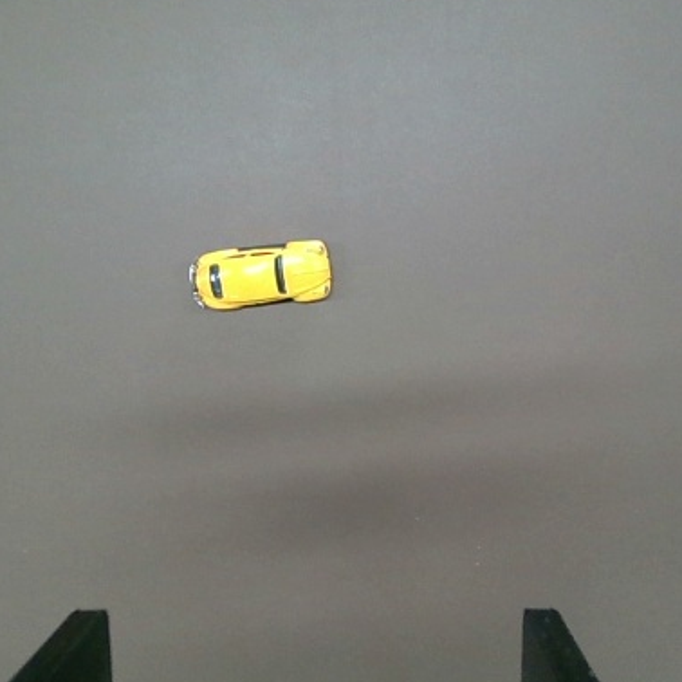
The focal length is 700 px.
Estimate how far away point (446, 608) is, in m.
0.618
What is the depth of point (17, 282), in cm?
55.5
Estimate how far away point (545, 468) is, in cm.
59.8
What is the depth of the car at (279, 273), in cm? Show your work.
Physical size ≈ 10.8 cm
Endpoints: (190, 282), (330, 268)
Apparent size = √((330 − 190)² + (282 − 268)²) = 141 px
Distance = focal length × physical size / apparent size = 700 × 10.8 / 141 = 53.6 cm
